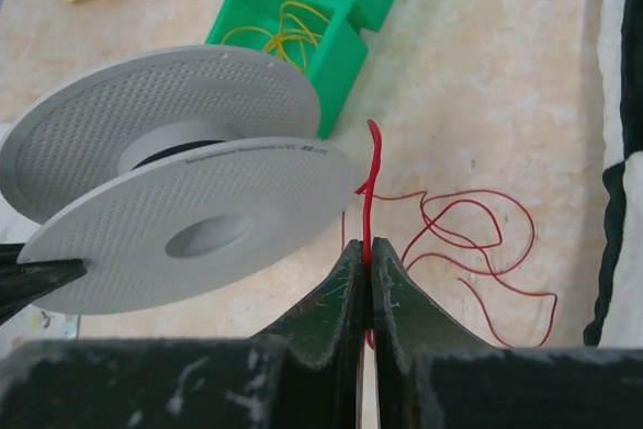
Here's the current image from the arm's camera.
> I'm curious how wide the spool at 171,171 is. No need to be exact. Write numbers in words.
one hundred eighty-nine millimetres
